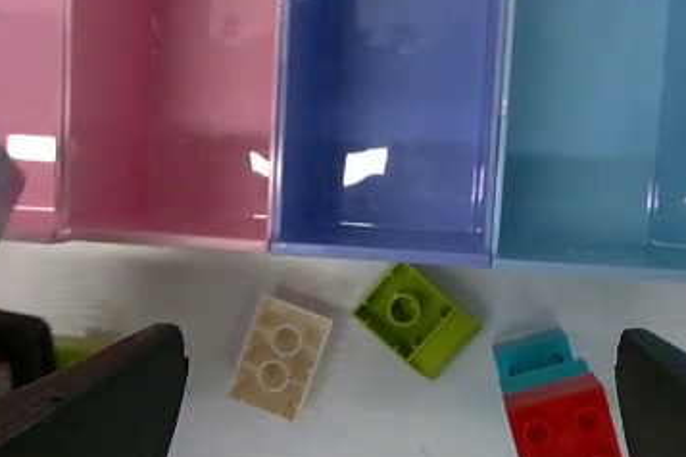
Query: For the cream brick at pixel <283, 356> to end up at the lime brick at pixel <417, 317>, does it shift right or left?
Result: right
Query: From what you can see, is the cream brick at pixel <283, 356> narrow enough to fit between fingers opened to 0.01 meters?
Result: No
